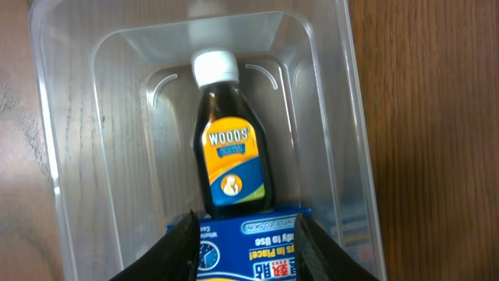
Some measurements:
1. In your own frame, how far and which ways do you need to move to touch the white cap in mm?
23 mm left, then 47 mm up, then 107 mm forward
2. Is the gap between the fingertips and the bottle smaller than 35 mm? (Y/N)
N
